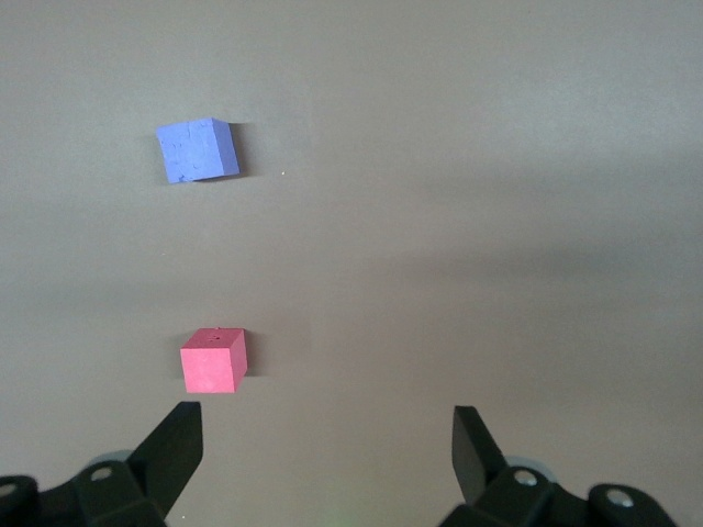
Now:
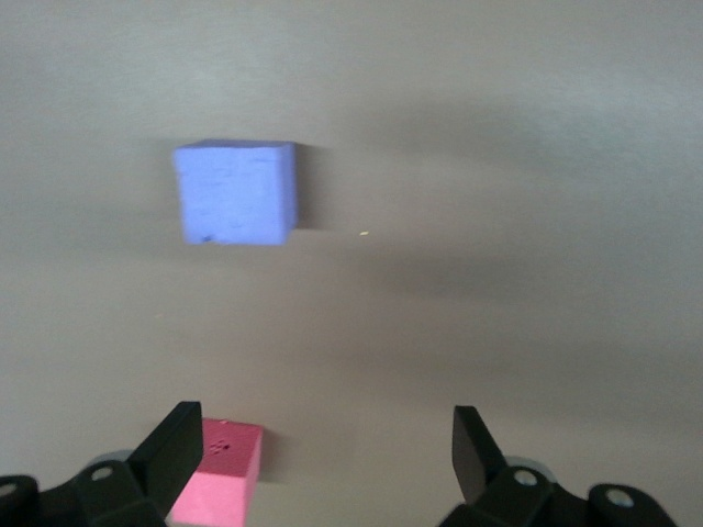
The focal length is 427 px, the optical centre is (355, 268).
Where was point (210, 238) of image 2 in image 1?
[182, 178]
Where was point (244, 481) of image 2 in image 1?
[230, 350]
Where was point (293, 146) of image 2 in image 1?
[229, 125]
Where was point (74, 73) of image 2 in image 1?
[97, 104]
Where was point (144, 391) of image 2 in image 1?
[160, 313]
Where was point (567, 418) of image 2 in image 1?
[453, 285]
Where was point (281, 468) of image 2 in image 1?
[262, 361]
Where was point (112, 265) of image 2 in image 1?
[130, 222]
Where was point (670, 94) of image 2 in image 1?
[445, 52]
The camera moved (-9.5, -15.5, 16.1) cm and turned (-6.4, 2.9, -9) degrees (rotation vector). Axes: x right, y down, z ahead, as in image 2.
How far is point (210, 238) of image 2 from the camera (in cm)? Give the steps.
Match in image 1: (182, 178)
Lens distortion: small
With the camera's turn undone = (182, 178) rotated by (6.4, -2.9, 9) degrees = (171, 95)
Parallax in y = 95 - 238 = -143 px
Pixels from centre = 95 - 268 = -173 px
Depth = (focal length * move down - pixels from centre * move ahead) / parallax = (427 * (-15.5) - (-173) * 16.1) / (-143) = (-6618.5 - (-2785.3)) / (-143) = -3833.2 / (-143) = 26.8 cm
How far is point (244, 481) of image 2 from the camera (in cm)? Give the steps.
Match in image 1: (230, 350)
Lens distortion: small
With the camera's turn undone = (230, 350) rotated by (6.4, -2.9, 9) degrees = (200, 280)
Parallax in y = 280 - 481 = -201 px
Pixels from centre = 280 - 268 = 12 px
Depth = (focal length * move down - pixels from centre * move ahead) / parallax = (427 * (-15.5) - 12 * 16.1) / (-201) = (-6618.5 - 193.2) / (-201) = -6811.7 / (-201) = 33.9 cm
